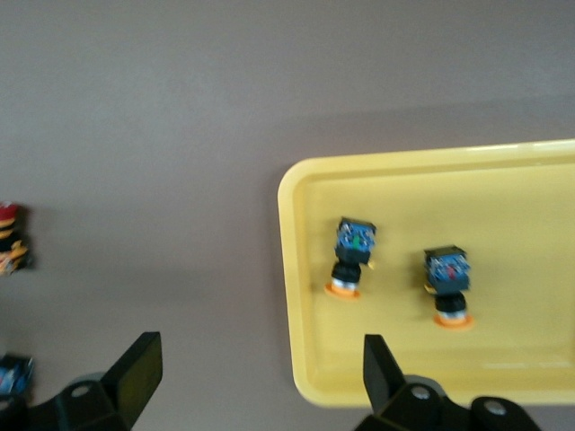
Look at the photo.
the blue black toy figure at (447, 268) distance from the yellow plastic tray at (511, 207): 9.2 centimeters.
